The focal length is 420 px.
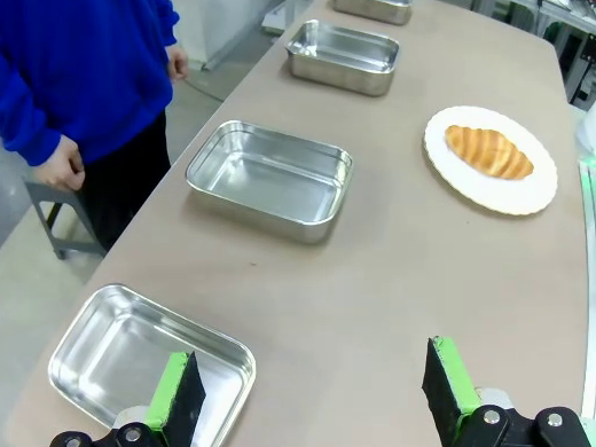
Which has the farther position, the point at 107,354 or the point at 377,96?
the point at 377,96

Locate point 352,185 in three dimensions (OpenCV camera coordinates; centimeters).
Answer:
(7.3, -5.1, 54.9)

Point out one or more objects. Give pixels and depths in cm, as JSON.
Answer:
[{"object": "bread", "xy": [488, 153], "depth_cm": 55.1}]

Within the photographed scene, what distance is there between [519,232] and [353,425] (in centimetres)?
34.4

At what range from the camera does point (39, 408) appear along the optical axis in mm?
353

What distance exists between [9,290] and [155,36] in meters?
1.290

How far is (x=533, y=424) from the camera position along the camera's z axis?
0.285 feet

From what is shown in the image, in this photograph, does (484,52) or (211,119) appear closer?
(211,119)

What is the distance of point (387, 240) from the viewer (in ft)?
1.639

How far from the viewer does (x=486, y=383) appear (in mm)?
398

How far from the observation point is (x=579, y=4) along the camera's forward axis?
1508 millimetres

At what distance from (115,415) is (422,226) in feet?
1.374

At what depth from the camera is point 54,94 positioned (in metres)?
0.591

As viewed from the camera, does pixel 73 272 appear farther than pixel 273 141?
Yes

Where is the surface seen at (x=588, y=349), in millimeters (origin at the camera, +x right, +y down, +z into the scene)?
(498, 210, 564)

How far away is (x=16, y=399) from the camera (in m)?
1.143

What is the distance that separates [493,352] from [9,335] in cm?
159.7

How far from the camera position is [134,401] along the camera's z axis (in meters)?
0.370
